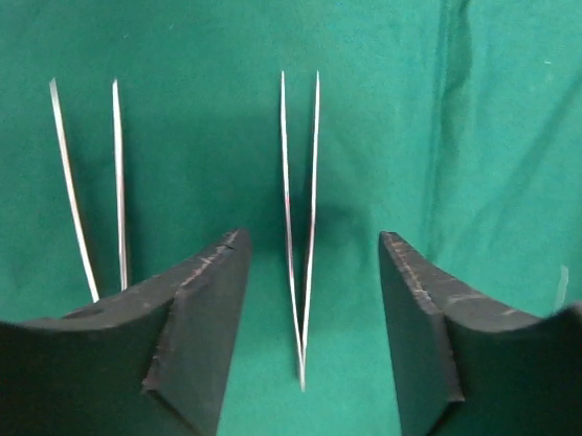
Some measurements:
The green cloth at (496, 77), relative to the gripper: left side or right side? right
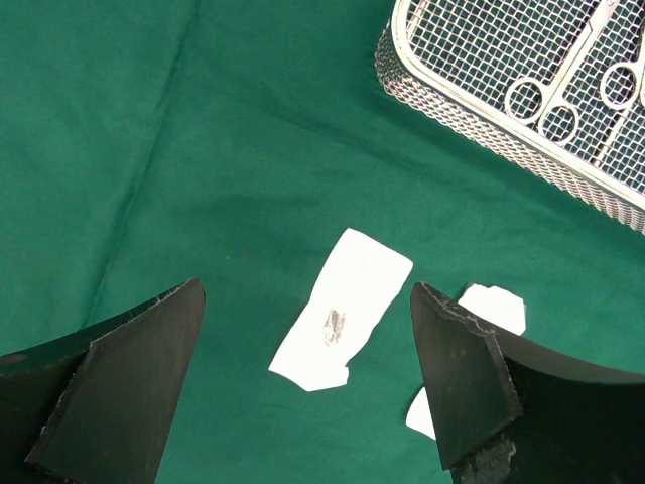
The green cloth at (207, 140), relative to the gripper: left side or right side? left
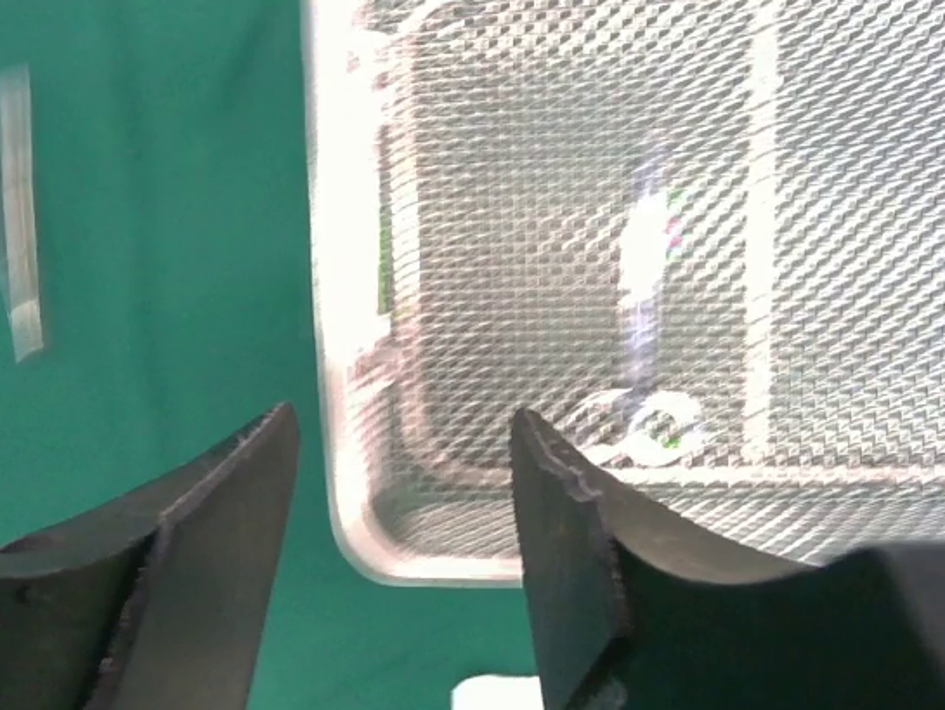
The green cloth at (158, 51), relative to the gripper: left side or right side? left
